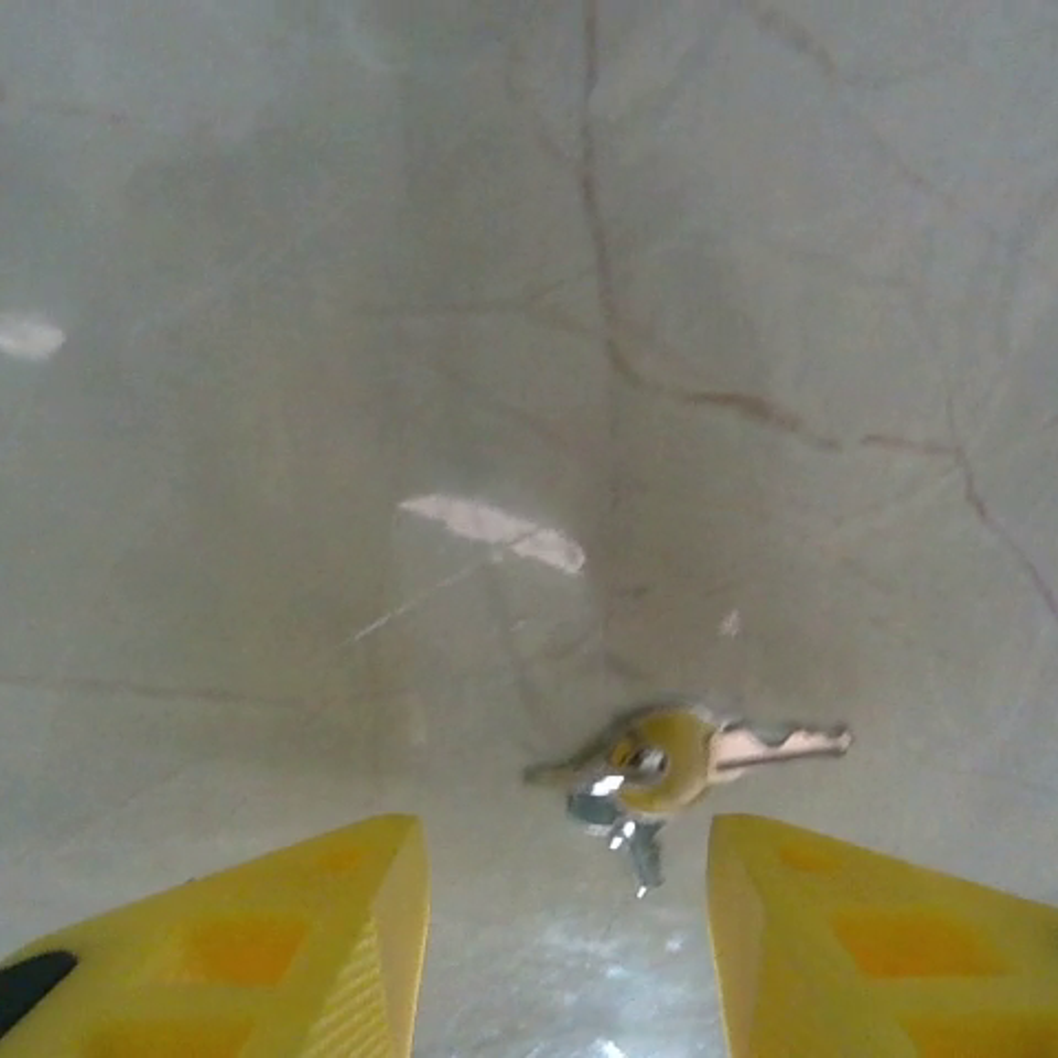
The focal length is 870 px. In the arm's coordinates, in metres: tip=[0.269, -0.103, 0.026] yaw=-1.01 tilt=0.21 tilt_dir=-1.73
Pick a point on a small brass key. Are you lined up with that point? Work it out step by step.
Small brass key: at (675, 761)
Where the gripper would land: (551, 773)
Gap right in the picture ≈ 0.015 m
Gap up in the picture ≈ 0.000 m
Picture right, in the arm's axes = (cos(yaw), sin(yaw)) = (cos(-1.01), sin(-1.01)) = (0.532, -0.847)
Picture up, in the arm's axes = (-sin(yaw), cos(yaw)) = (0.847, 0.532)
Move = gap right * picture right + gap up * picture up = 0.015 * (0.532, -0.847) + 0.000 * (0.847, 0.532) = (0.008, -0.013) m
Target = tip + move = (0.269, -0.103) + (0.008, -0.013) = (0.277, -0.116) m
Distance to move = sqrt(0.008^2 + (-0.013)^2) = 0.015 m
Lined up (within 0.02 m)? 0.015 < 0.02, so yes
